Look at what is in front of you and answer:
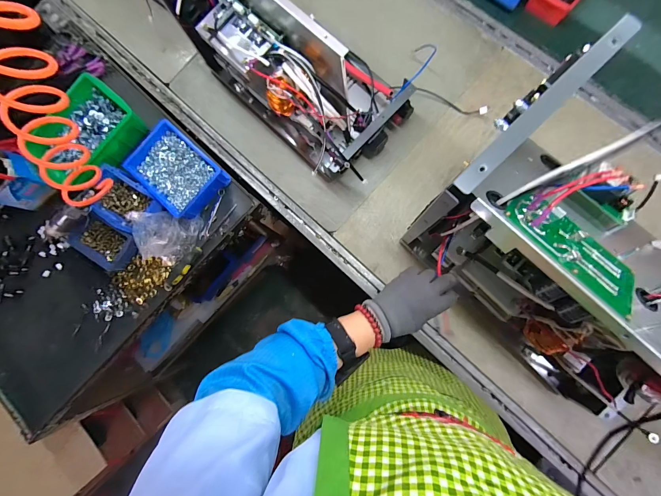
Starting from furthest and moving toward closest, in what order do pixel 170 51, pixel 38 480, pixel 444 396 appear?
pixel 38 480, pixel 170 51, pixel 444 396

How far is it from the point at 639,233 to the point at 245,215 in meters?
0.711

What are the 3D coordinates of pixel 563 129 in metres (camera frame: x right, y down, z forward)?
(0.518, -0.262, 0.659)

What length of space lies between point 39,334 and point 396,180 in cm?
97.8

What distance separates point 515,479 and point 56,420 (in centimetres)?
95.7

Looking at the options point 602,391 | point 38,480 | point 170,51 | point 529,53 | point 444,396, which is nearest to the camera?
point 444,396

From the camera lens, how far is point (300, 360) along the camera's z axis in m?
0.360

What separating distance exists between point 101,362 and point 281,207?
1.778ft

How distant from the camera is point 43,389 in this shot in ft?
2.413

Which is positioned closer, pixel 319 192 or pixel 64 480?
pixel 319 192

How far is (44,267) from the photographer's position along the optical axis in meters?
0.740

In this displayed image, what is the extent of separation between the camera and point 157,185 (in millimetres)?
694

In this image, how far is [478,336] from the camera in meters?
0.629

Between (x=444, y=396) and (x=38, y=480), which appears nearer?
(x=444, y=396)

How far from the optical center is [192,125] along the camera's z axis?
2.474 feet

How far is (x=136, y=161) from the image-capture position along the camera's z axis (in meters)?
0.700

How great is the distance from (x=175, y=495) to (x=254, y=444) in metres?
0.069

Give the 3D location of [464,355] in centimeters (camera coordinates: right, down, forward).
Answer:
(28.6, 22.9, 63.4)

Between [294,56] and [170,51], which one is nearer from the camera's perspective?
[294,56]

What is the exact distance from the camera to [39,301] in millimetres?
745

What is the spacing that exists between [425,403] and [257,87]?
690 millimetres

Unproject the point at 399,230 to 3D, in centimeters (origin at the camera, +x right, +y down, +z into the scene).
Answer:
(15.6, -3.9, 67.3)

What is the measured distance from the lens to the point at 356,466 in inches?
8.32
